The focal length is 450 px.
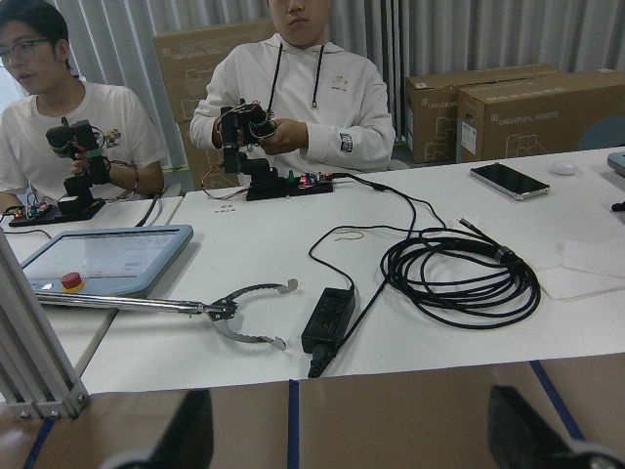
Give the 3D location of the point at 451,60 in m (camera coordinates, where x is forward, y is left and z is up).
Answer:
(3.082, -0.930, 1.185)

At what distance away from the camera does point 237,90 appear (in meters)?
1.361

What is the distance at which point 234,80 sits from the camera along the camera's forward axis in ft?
4.456

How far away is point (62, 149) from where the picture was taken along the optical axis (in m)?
1.015

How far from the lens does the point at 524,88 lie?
8.227 feet

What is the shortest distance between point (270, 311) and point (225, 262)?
0.176 m

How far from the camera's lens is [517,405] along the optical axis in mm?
129

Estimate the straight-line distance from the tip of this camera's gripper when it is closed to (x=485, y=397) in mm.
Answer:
309

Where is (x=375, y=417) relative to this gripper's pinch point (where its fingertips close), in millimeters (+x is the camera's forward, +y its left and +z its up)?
(251, -43, -108)

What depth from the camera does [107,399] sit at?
460mm

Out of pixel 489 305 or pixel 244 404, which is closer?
pixel 244 404

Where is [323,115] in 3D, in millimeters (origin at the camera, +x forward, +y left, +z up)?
(1314, -26, 344)

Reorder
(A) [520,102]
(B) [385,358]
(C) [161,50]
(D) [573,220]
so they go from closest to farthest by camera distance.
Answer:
(B) [385,358] < (D) [573,220] < (A) [520,102] < (C) [161,50]

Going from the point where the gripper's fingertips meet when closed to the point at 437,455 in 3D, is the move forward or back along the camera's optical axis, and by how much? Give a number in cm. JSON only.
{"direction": "forward", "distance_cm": 21.4}

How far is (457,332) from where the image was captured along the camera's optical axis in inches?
23.48

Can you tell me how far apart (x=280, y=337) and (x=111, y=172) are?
2.464ft

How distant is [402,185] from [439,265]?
12.61 inches

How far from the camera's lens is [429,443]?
1.260ft

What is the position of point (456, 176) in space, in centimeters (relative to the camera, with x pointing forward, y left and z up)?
(101.1, -31.6, 13.0)

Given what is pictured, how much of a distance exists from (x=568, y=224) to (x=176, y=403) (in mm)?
697

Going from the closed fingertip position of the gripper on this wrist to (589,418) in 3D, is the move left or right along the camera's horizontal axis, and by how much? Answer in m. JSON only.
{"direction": "right", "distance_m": 0.223}

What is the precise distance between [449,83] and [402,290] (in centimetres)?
247.1

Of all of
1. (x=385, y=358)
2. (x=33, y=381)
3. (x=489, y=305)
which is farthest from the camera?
(x=489, y=305)

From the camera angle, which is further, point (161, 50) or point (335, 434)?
point (161, 50)

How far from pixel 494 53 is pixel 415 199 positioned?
2.618m

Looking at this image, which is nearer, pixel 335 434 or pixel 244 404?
pixel 335 434

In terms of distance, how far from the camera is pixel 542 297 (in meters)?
0.637
